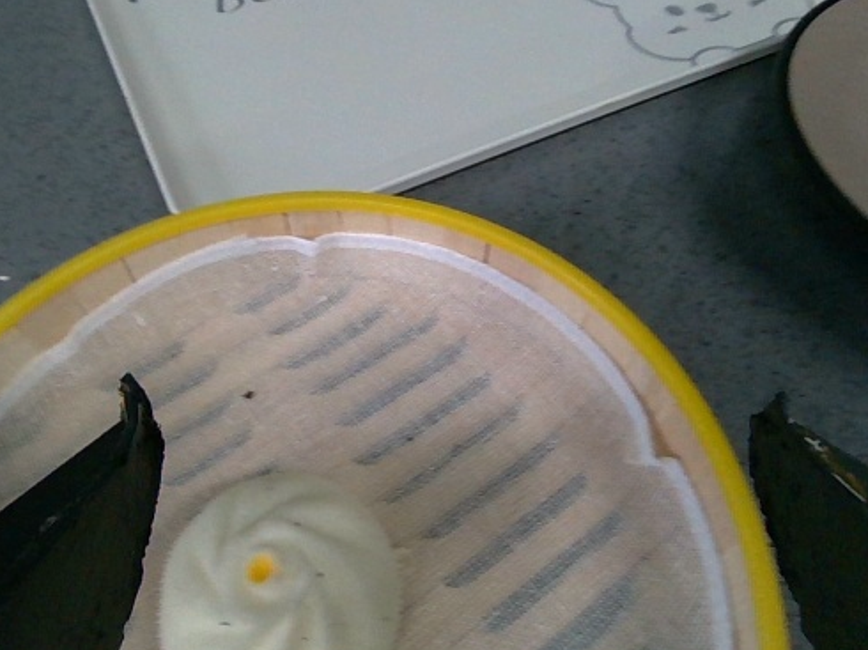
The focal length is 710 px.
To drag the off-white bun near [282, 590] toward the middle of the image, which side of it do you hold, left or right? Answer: Right
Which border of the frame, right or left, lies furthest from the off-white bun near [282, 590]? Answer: Right
